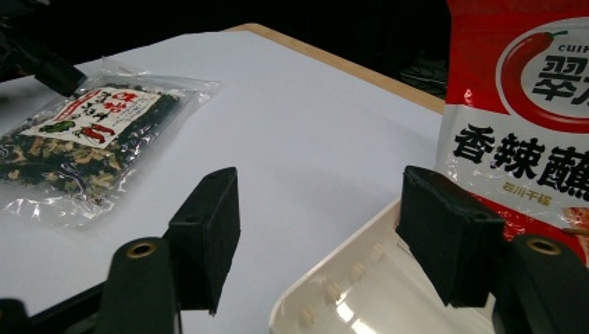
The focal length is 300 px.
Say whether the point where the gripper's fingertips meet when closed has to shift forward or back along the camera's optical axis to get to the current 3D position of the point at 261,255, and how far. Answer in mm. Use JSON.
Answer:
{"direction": "forward", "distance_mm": 139}

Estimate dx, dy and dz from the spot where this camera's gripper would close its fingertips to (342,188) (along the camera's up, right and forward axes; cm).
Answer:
(-1.5, 4.1, 19.7)

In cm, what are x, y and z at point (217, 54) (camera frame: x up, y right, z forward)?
(19.9, -13.6, 53.6)

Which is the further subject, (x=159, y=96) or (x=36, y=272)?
(x=159, y=96)

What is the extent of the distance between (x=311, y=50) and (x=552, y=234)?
49.1cm

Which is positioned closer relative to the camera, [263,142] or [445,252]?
[445,252]

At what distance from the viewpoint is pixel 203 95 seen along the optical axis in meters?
0.429

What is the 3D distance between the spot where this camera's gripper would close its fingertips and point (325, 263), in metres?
0.095

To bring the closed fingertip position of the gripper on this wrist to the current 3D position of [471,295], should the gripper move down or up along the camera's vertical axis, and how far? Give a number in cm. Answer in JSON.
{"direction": "down", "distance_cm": 2.5}

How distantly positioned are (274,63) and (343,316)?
1.380 feet

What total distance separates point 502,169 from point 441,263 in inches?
6.49

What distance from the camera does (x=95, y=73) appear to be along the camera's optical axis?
1.514 ft

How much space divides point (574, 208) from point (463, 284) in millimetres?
160

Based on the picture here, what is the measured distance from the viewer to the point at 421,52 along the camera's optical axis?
2.140m

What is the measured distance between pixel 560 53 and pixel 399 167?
180 millimetres

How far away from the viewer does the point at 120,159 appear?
312 mm

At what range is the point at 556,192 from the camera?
182 millimetres

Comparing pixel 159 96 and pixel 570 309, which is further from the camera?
pixel 159 96

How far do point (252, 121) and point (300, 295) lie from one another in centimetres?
25.2

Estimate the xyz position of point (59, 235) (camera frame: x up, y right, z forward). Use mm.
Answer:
(-60, -204, 260)

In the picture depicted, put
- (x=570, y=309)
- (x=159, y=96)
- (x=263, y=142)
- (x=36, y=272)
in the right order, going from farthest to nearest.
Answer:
(x=159, y=96)
(x=263, y=142)
(x=36, y=272)
(x=570, y=309)

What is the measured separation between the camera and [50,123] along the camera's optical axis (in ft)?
1.115

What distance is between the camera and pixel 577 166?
0.175 meters

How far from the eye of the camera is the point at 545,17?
0.171 meters

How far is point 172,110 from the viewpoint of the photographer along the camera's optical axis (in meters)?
0.390

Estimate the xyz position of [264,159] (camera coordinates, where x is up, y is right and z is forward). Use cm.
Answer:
(0.9, -3.3, 33.9)

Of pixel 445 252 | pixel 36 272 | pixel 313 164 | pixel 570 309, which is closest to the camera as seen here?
pixel 570 309
